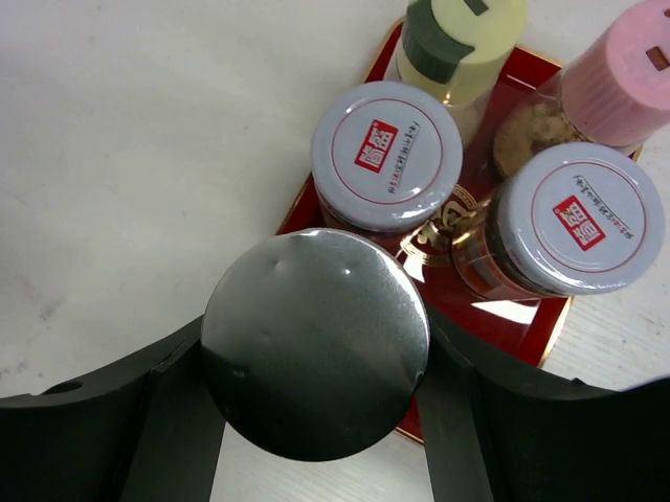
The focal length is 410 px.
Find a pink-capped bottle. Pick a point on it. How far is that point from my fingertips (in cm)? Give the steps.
Where the fingertips would meet: pixel (323, 308), depth ≈ 14.9 cm
Pink-capped bottle: pixel (628, 68), depth ≈ 15.4 cm
Ahead = object depth - fingertip depth = 15.4 - 14.9 = 0.5 cm
Right of the fingertips ≈ 11.5 cm
Down from the fingertips ≈ -9.0 cm
Total distance = sqrt(ahead^2 + right^2 + down^2) = sqrt(0.5^2 + 11.5^2 + (-9.0)^2) = 14.6 cm
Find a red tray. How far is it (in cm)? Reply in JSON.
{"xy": [523, 337], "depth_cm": 24.5}
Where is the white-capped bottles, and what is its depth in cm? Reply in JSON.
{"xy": [385, 155], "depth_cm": 16.4}
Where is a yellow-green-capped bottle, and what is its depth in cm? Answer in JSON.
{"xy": [461, 31], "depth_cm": 15.8}
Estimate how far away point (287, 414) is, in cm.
9.6
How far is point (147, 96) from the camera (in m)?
0.275
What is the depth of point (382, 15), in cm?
27.9
